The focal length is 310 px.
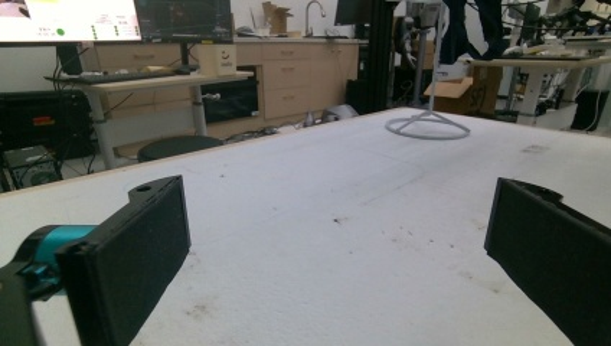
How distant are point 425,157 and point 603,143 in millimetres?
290

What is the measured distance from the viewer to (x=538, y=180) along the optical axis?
0.335 meters

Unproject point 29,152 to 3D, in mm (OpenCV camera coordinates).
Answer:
(-1264, -94, 1420)

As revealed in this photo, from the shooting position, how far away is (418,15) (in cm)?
316.8

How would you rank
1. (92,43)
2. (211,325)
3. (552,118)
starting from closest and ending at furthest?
(211,325), (92,43), (552,118)

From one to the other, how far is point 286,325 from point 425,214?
163 mm

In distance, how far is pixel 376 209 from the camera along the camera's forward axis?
279 millimetres

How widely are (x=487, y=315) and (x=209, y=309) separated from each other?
0.502 feet

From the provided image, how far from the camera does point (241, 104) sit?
283.5cm

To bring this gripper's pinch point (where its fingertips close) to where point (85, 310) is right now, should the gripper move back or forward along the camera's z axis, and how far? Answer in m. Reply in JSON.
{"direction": "back", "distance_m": 0.058}

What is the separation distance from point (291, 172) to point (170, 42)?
1718mm

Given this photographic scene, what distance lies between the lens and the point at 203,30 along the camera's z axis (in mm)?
1811

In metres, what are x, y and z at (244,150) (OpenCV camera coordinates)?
(-0.086, -0.031, 0.438)

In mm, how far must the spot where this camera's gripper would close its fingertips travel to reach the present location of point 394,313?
98

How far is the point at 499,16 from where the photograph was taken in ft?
1.319

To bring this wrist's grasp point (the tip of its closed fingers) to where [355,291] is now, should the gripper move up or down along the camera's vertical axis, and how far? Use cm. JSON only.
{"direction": "down", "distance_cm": 6.4}

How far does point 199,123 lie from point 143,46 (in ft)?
2.575

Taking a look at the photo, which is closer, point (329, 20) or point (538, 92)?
point (538, 92)

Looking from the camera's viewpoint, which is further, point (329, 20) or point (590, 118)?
point (329, 20)

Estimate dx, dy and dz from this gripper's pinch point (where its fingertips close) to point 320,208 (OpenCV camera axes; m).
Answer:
(0.004, 0.025, 0.168)

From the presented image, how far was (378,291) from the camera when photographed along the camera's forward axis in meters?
0.185

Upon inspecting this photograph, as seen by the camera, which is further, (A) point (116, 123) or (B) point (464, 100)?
(B) point (464, 100)

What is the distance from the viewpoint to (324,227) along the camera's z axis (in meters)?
0.253

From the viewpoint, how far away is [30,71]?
7.459ft

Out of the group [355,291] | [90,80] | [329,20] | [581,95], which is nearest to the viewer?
[355,291]

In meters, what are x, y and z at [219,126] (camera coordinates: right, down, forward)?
(-0.760, -0.412, 2.770)

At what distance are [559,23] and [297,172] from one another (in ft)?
7.376
